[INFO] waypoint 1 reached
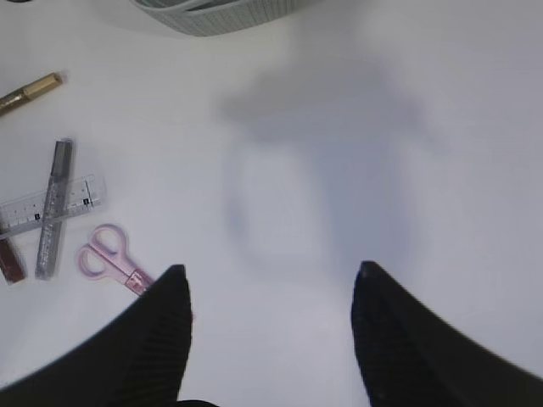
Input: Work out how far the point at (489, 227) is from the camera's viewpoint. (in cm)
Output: 34.5 cm
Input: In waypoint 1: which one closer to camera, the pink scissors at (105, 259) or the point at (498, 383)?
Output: the point at (498, 383)
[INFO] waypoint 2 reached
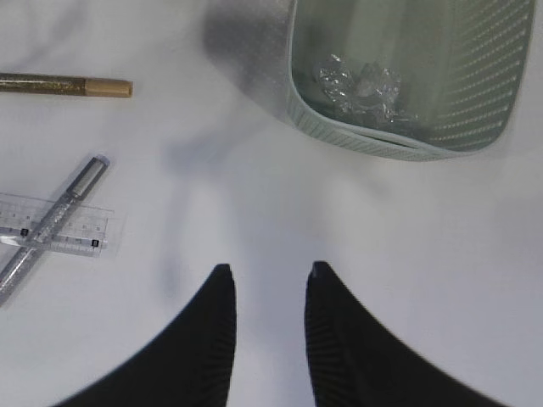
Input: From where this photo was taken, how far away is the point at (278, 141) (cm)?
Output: 34.1 cm
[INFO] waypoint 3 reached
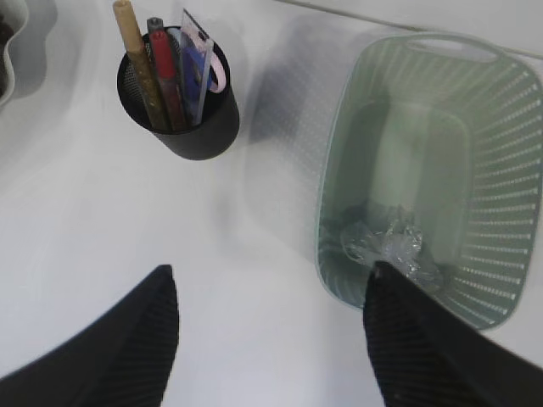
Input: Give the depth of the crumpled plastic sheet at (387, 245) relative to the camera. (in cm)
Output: 35.1 cm
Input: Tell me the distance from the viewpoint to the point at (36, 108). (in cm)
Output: 41.6 cm
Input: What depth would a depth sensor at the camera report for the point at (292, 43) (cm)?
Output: 41.6 cm
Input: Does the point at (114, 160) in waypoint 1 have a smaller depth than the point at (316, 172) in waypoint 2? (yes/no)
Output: no
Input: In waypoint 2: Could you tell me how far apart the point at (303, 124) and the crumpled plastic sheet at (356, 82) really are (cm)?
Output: 5.8 cm
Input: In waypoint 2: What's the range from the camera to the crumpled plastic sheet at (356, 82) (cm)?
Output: 32.0 cm
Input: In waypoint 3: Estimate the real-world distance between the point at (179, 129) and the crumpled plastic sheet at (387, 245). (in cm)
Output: 20.5 cm
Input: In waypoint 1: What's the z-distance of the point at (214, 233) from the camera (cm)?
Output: 37.8 cm
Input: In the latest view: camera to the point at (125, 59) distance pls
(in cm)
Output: 31.4 cm
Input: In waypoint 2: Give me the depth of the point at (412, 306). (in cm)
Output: 33.5 cm
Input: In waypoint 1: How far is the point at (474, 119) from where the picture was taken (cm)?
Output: 34.7 cm
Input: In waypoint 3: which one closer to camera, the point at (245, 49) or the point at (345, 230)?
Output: the point at (345, 230)
